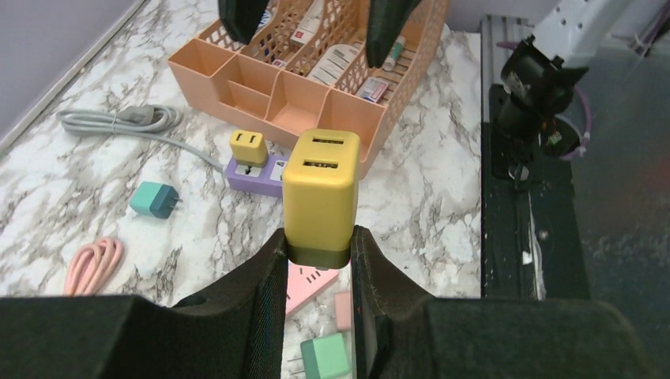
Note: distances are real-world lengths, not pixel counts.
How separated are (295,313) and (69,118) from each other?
1.497 feet

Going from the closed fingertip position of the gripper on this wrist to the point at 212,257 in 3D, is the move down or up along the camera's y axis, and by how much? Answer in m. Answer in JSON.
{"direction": "down", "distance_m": 0.062}

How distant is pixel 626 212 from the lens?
1.516 feet

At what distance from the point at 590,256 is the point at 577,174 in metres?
0.13

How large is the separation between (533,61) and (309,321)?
0.42 metres

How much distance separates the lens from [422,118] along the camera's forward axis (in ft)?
1.83

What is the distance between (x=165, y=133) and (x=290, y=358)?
389mm

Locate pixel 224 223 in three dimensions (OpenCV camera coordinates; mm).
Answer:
(-151, 39, 455)

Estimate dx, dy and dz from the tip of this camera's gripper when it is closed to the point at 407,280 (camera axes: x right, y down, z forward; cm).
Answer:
(2.5, 0.4, -6.0)

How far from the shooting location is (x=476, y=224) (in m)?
0.46

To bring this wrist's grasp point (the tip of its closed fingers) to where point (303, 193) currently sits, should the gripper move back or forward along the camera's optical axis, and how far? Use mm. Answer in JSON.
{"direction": "back", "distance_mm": 30}

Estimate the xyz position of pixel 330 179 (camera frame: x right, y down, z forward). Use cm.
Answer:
(-0.3, -0.5, 11.7)

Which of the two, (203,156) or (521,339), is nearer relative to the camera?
(521,339)

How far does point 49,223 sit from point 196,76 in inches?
10.98

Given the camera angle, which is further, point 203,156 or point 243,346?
point 203,156

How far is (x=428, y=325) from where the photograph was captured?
0.126 ft

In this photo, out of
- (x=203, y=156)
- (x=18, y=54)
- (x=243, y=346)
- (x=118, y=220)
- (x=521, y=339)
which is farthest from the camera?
(x=18, y=54)

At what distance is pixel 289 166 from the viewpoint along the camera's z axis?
0.12 meters

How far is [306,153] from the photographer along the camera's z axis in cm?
12.9

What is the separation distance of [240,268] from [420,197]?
40.5 centimetres

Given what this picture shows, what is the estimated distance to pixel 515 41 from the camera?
0.66 metres

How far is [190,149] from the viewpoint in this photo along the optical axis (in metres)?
0.52

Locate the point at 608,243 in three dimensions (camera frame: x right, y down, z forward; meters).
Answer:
(0.350, 0.064, 0.438)

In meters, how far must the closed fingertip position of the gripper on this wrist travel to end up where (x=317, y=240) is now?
0.02

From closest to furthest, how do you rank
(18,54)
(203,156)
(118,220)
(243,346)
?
(243,346)
(118,220)
(203,156)
(18,54)

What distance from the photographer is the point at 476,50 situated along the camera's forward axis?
653 mm

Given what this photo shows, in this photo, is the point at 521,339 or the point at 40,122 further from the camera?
the point at 40,122
